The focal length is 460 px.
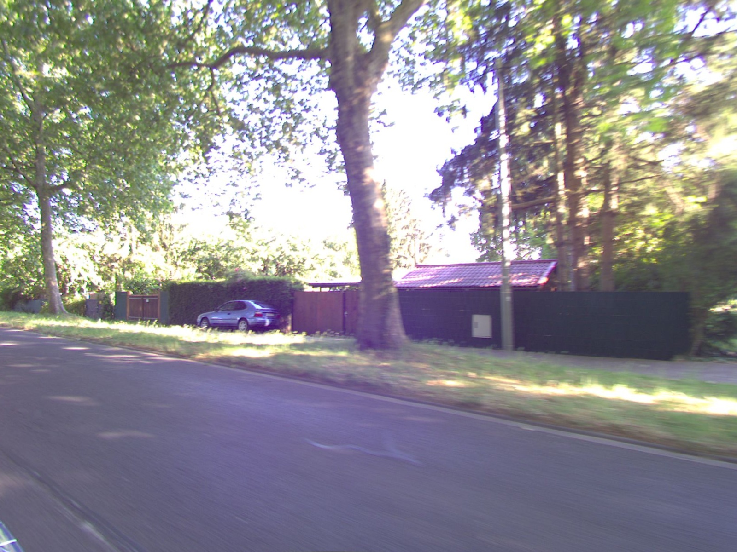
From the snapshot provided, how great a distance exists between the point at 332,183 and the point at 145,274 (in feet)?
72.8

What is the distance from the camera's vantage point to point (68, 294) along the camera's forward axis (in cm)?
3246

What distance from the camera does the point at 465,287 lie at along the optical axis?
17602 mm

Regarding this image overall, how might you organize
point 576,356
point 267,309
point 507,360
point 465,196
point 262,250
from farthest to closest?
1. point 262,250
2. point 267,309
3. point 465,196
4. point 576,356
5. point 507,360

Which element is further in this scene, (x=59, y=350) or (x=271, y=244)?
(x=271, y=244)

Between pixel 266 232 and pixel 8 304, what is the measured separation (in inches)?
1278

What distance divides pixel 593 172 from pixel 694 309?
5.83 meters

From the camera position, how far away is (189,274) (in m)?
33.4

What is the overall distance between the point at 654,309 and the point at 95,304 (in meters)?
32.1

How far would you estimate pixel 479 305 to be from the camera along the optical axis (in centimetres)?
1448

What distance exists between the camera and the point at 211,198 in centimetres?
1471

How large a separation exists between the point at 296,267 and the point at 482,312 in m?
14.8

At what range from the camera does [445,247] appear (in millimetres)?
15496

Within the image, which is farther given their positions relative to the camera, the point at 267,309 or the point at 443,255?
the point at 267,309

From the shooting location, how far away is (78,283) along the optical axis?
34.1 m

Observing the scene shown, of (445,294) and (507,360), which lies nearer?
(507,360)

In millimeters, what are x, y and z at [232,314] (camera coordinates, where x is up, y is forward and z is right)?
(-1582, 19060, -5756)

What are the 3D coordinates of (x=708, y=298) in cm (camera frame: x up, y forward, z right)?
(-51, 1114, 775)

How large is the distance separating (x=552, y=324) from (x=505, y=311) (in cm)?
127

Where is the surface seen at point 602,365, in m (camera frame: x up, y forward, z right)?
(-1.85, 10.15, 4.93)

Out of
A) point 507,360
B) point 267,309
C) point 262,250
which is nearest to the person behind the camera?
point 507,360

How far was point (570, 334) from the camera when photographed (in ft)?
42.2

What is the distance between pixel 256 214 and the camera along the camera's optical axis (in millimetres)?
14081
